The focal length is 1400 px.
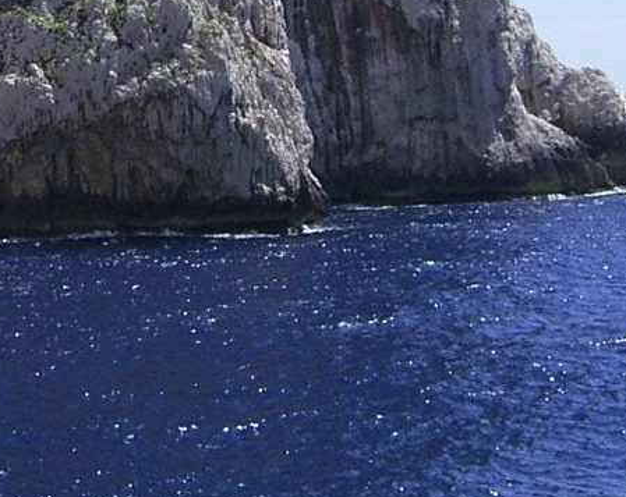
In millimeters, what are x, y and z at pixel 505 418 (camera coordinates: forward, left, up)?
(41689, -5700, -5049)

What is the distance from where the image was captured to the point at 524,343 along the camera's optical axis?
172 feet

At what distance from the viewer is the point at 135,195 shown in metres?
79.0

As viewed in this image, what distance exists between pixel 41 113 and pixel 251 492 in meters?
46.0

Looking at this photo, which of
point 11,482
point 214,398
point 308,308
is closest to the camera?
point 11,482

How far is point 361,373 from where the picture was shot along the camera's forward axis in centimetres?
4648

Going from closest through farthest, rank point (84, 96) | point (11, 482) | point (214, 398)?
point (11, 482)
point (214, 398)
point (84, 96)

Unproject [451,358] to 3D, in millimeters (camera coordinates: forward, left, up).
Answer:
(49202, -4823, -3860)

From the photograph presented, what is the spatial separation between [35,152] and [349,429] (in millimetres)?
42503

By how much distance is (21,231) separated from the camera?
78.7 meters

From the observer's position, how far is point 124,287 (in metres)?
61.6

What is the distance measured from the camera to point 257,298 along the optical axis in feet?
195

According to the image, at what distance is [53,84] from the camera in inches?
3000

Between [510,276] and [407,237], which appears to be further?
[407,237]

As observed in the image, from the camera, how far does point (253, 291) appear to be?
6089cm

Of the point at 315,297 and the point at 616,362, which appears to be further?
the point at 315,297

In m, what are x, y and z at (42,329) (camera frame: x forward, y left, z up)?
(52.83, 10.31, -3.07)

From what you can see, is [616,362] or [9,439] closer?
[9,439]

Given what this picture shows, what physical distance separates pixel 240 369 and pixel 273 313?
368 inches

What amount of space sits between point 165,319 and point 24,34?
1145 inches

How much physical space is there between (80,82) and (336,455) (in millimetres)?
43544

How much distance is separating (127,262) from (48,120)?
1205 cm

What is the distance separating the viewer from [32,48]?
7719cm
